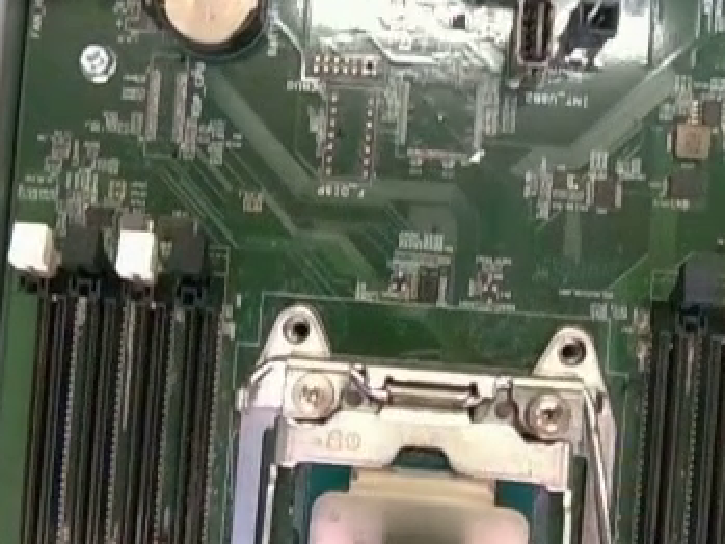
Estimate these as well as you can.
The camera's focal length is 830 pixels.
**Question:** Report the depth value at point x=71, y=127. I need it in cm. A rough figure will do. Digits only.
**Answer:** 17

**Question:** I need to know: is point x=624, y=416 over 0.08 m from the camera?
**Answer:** yes

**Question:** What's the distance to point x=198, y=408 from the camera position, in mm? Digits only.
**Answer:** 168

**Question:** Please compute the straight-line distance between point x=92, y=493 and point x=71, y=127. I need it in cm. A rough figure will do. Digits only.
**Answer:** 8

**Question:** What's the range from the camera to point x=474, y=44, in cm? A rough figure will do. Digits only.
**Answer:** 17

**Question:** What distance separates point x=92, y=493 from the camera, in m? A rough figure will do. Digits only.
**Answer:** 0.17

